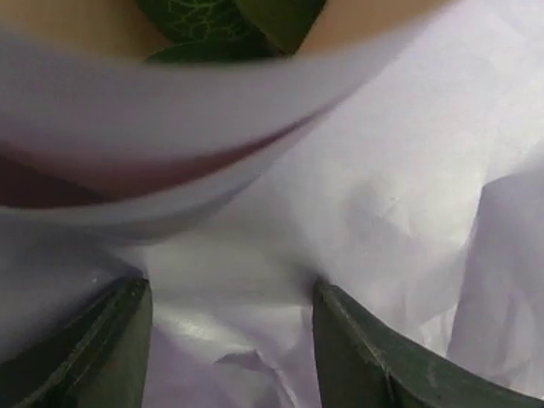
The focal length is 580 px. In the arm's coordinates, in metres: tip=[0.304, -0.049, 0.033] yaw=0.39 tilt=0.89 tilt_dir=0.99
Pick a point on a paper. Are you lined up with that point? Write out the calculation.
Paper: at (506, 195)
Where the gripper would land if lowered straight down: (229, 294)
Offset right in the image ≈ 0.065 m
Offset up in the image ≈ 0.021 m
Image right, in the arm's axes = (cos(yaw), sin(yaw)) = (cos(0.39), sin(0.39)) = (0.925, 0.380)
Image up, in the arm's axes = (-sin(yaw), cos(yaw)) = (-0.380, 0.925)
Move = offset right × image right + offset up × image up = 0.065 × (0.925, 0.380) + 0.021 × (-0.380, 0.925) = (0.052, 0.044) m
Goal = tip + move = (0.304, -0.049) + (0.052, 0.044) = (0.356, -0.005) m
Length of the move = √(0.052² + 0.044²) = 0.068 m
Lined up (within 0.02 m)? 0.068 ≥ 0.02, so no
